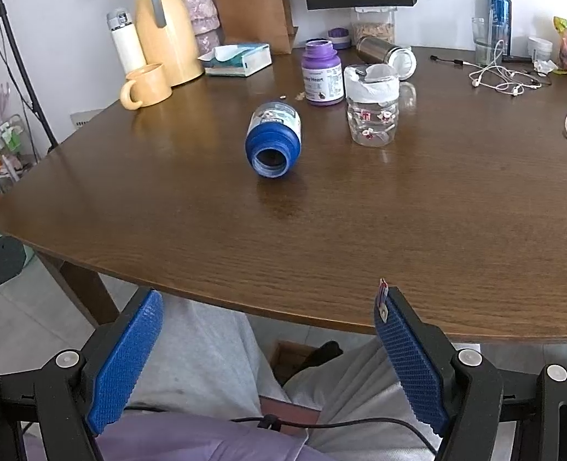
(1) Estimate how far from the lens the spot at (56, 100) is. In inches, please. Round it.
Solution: 51 in
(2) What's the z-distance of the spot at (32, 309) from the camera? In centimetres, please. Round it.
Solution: 111 cm
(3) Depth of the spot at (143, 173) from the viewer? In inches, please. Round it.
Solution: 18 in
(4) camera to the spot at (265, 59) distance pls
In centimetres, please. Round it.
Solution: 67 cm
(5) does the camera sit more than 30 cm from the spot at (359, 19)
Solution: yes
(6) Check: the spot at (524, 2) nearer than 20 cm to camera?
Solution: no
